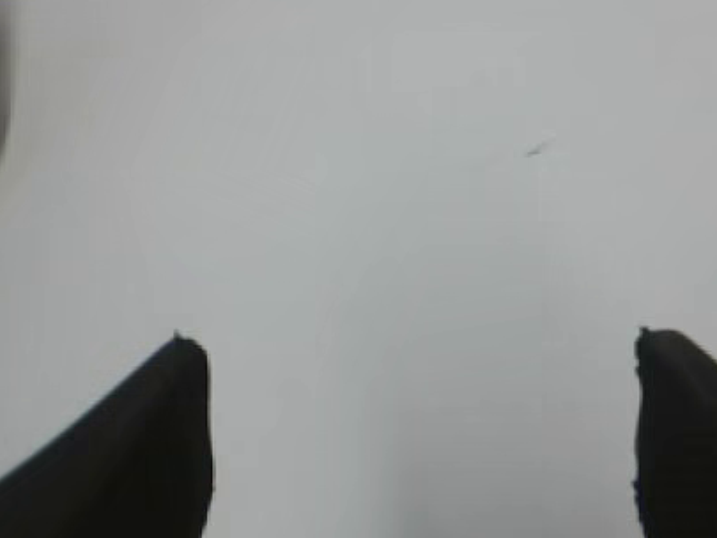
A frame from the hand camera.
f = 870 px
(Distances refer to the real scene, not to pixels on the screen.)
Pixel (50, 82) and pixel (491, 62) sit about 197 mm from each other.
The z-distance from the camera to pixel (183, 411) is 107 mm.
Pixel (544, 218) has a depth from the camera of 345 mm.
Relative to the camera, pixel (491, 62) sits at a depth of 376 mm.
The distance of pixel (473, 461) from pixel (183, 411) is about 220 mm.
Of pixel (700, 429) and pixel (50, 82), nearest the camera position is pixel (700, 429).
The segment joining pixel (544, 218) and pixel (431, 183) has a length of 49 mm.
